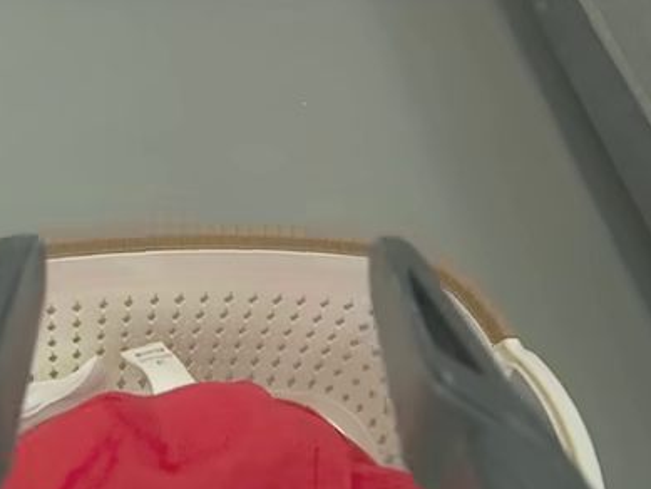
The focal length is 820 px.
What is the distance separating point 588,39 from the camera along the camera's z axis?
2.056 ft

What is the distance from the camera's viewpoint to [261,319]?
440 mm

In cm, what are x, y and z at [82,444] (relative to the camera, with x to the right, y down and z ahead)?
(-11.5, 9.6, 37.8)

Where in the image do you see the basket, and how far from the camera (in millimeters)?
(218, 319), 434 millimeters

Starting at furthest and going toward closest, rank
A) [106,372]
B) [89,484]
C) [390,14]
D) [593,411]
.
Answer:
[390,14], [593,411], [106,372], [89,484]

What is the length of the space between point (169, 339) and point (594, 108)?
1.257 ft

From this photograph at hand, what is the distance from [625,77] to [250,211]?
0.272 meters

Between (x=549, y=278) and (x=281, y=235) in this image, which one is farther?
(x=549, y=278)

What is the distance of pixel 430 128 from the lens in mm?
670

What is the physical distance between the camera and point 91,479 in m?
0.375

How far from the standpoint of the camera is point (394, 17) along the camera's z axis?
28.59 inches

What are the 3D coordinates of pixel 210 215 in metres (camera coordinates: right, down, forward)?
(-0.080, -0.021, 0.568)

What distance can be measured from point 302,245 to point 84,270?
0.347 feet

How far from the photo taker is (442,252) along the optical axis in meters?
0.611

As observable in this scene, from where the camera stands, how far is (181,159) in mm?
589

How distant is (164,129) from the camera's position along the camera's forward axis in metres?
0.599

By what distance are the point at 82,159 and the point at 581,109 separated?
420 millimetres
